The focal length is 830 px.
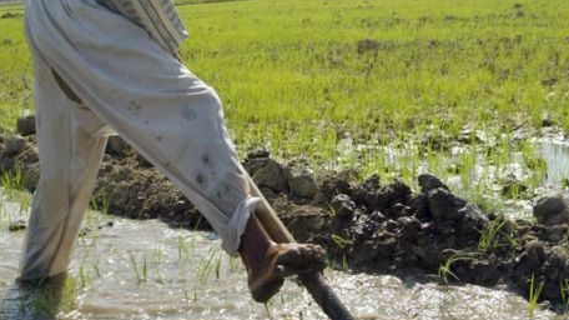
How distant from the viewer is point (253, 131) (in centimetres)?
616

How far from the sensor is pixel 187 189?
2.45m

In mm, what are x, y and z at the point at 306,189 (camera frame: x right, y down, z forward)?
(111, 149, 4212)

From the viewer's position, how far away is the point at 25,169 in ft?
17.2

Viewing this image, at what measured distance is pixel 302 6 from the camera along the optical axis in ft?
85.6

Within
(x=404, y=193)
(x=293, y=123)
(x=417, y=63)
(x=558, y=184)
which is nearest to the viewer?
(x=404, y=193)

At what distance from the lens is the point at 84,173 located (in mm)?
3093

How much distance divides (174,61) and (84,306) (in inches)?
46.3

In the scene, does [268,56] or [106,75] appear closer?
[106,75]

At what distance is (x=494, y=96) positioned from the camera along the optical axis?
7304mm

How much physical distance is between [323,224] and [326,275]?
1.41 ft

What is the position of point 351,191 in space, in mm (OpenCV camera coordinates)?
(322, 153, 3996)

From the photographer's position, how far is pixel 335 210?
12.4 ft

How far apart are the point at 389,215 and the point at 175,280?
1.01 metres

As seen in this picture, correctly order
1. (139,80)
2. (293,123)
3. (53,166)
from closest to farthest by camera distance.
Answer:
(139,80) < (53,166) < (293,123)

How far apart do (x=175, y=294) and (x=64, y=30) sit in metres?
1.20

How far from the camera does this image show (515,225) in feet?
11.5

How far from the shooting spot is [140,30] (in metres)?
2.56

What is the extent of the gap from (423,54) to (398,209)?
290 inches

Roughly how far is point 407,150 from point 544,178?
1000 mm

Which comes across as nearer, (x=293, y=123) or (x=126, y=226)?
(x=126, y=226)

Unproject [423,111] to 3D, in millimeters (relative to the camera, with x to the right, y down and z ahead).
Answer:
(1124, -388, 6690)

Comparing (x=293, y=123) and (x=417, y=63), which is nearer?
(x=293, y=123)
